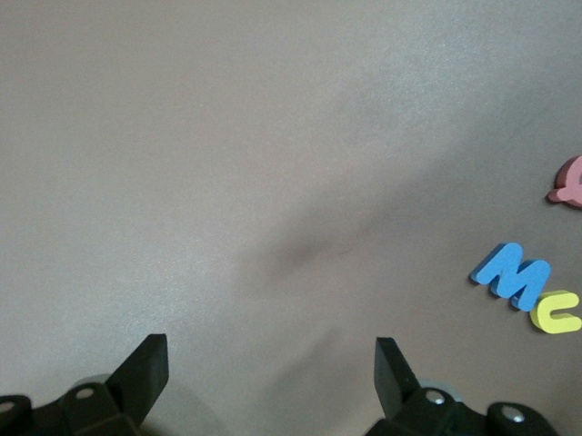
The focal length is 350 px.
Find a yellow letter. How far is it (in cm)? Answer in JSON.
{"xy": [562, 322], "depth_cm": 20.7}
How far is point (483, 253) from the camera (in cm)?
21.6
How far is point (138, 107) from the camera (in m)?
0.225
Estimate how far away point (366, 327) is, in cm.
22.3
